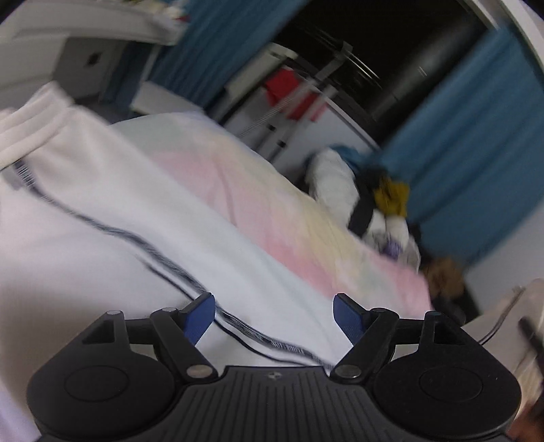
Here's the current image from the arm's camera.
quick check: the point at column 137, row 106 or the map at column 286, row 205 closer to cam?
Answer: I don't see a map.
